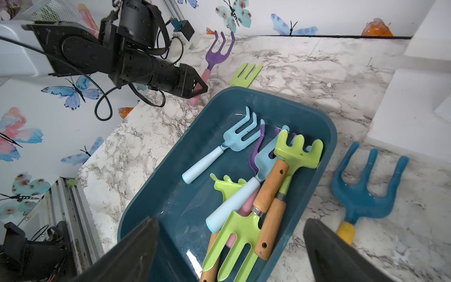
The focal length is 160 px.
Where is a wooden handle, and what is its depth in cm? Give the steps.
Position in the image: (268, 190)
Edge pixels: (258, 209), (284, 161)
Size in the image = √((284 − 258)² + (209 − 161)²) = 55 px
Physical size ≈ 7.9 cm
Depth = focal length × physical size / size in the image = 160 × 7.9 / 55 = 23.0 cm
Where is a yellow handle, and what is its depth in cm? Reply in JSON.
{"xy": [346, 229], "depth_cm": 20.6}
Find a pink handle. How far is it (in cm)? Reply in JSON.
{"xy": [245, 210], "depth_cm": 24.4}
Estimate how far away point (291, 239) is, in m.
0.238
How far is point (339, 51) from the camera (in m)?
0.369
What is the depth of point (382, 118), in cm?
25.4
